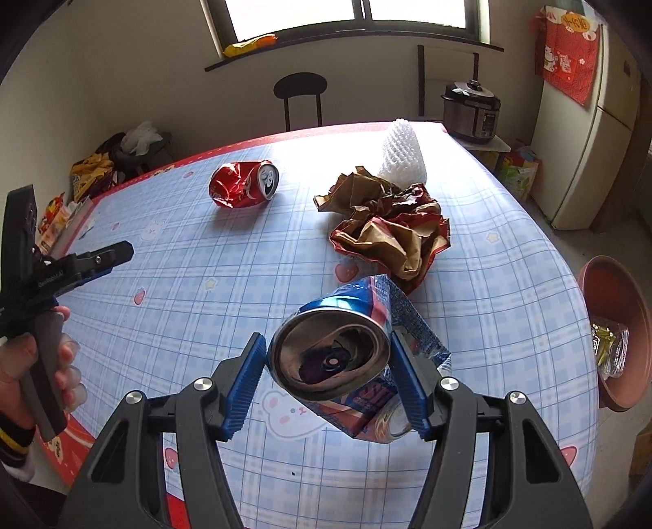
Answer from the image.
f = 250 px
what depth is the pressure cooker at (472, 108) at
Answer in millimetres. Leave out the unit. 750
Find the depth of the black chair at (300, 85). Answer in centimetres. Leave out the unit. 85.2
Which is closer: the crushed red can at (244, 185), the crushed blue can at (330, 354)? crushed blue can
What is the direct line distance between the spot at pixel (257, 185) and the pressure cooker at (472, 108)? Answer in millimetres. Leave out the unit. 1008
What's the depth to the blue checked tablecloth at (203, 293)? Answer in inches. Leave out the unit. 10.8
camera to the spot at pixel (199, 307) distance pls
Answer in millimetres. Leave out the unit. 265
